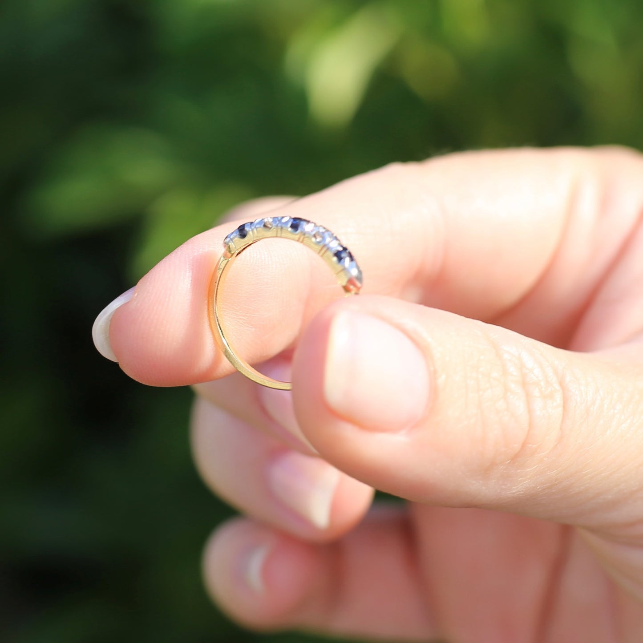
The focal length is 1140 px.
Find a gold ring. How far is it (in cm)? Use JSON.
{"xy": [287, 232], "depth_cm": 13.9}
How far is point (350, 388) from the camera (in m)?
0.12
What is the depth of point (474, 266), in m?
0.18
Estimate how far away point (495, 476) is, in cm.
13.3
